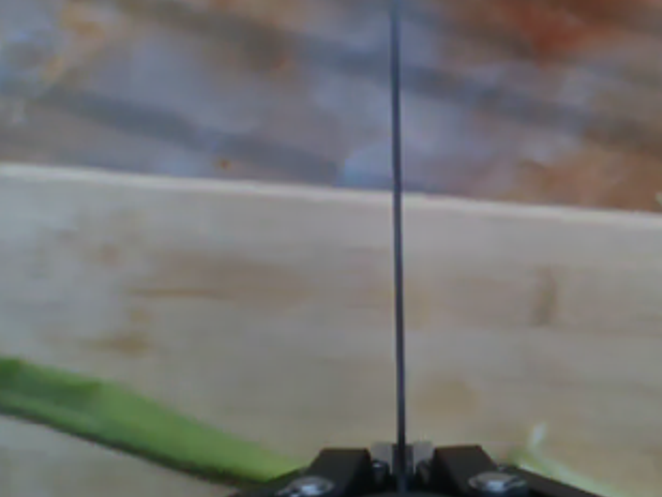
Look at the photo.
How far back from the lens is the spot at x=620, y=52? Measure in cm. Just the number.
31.7

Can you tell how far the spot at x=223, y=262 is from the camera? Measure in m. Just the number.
0.333

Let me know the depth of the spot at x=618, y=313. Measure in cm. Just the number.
31.3

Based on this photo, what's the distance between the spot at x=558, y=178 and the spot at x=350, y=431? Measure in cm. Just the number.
11.2

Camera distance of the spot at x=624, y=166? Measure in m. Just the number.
0.322

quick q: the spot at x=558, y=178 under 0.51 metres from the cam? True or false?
true

